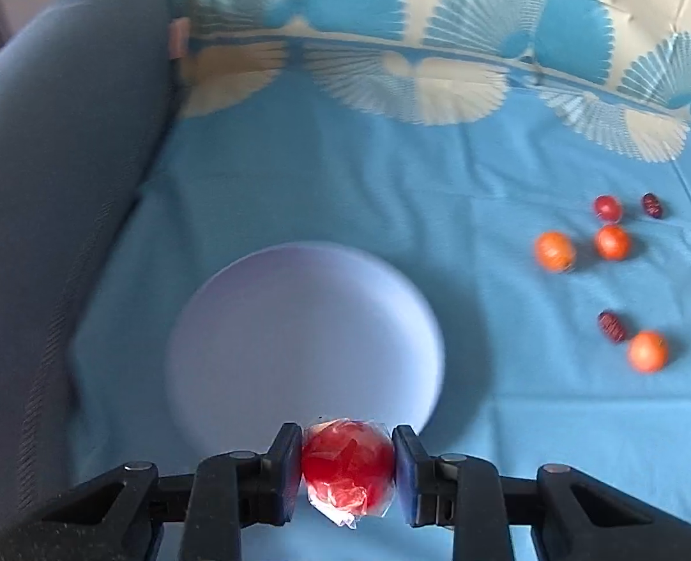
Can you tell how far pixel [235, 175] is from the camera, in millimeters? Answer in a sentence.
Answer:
I'd estimate 473 mm.
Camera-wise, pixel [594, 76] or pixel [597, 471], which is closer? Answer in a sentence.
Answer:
Pixel [597, 471] is closer.
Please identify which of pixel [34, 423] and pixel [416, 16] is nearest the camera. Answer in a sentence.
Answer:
Pixel [34, 423] sits closer.
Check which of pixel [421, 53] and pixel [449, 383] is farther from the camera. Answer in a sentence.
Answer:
Pixel [421, 53] is deeper.
